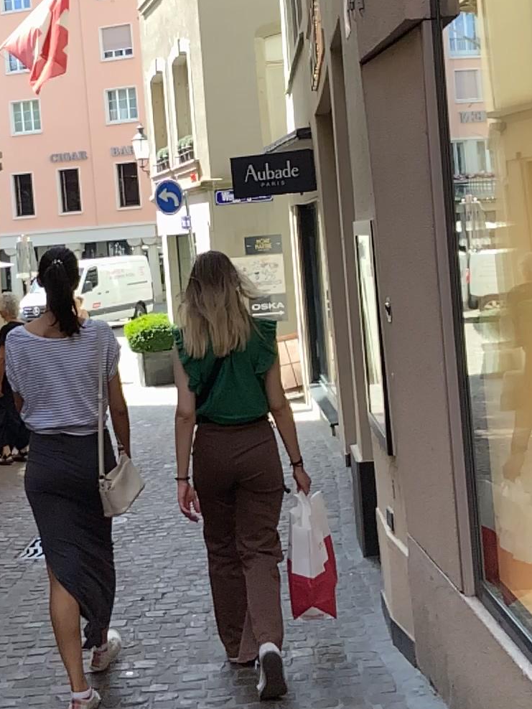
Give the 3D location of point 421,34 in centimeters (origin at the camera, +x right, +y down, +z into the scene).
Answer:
(46, -95, 340)

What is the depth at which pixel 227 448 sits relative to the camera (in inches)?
169

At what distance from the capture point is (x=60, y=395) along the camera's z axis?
4.11m

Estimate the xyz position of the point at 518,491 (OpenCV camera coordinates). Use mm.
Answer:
(948, 514, 4493)

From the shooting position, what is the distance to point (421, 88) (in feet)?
11.2

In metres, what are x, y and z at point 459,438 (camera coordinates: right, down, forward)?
(0.60, 0.26, 3.67)

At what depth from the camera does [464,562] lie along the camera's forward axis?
12.2ft

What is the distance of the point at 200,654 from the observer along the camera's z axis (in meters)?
4.70

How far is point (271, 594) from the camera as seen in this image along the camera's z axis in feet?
13.8

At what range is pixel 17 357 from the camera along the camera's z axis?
412 centimetres

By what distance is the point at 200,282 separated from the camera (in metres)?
4.16

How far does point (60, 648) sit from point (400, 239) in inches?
76.0

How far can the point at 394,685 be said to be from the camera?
13.5ft
